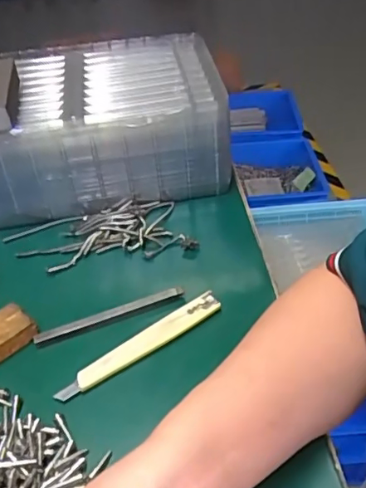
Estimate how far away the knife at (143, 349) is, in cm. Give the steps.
Edges: (54, 399), (216, 298)
Real span parallel to the image plane ≈ 14.5 cm
Span in the image = √((216 − 54)² + (399 − 298)²) = 191 px
Focal length ≈ 530 px
Depth = focal length × real span ÷ span in the image = 530 × 14.5 ÷ 191 = 40.2 cm
